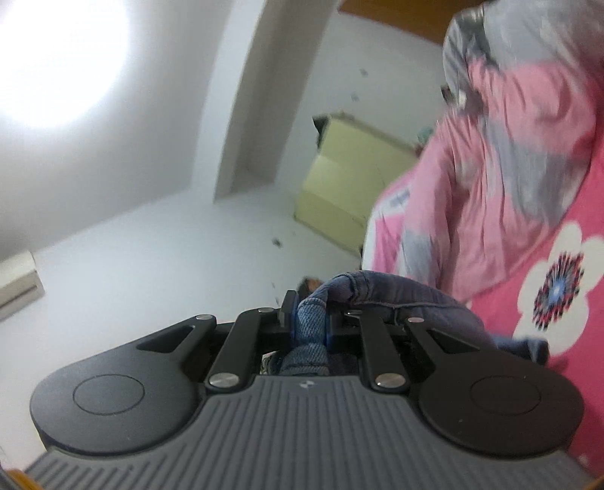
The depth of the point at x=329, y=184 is two hundred forty-two centimetres.
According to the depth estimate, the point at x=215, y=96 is two hundred sixteen centimetres from the camera.
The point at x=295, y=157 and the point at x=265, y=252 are one hundred twenty-two centimetres apart.
